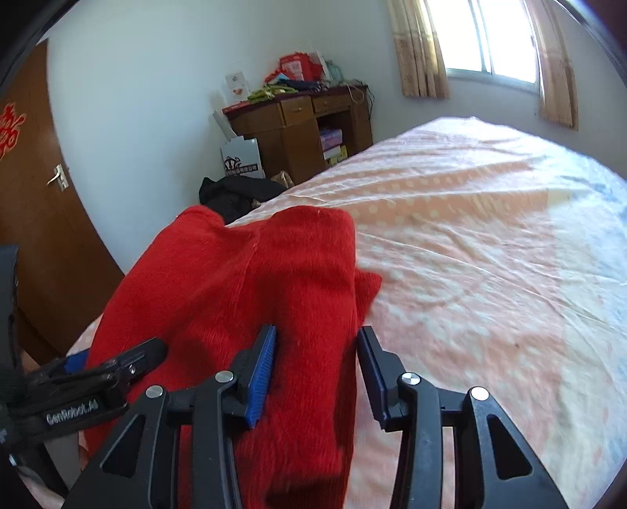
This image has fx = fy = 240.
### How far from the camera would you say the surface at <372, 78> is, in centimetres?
162.5 cm.

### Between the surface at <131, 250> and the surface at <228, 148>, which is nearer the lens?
The surface at <131, 250>.

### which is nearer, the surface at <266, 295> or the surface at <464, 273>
The surface at <266, 295>.

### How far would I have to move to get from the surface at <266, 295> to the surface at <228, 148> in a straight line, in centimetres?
171.6 cm.

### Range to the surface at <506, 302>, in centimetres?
12.0 cm.

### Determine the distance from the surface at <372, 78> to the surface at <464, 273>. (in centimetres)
230.6 cm.

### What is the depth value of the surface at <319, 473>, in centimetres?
6.1 cm.

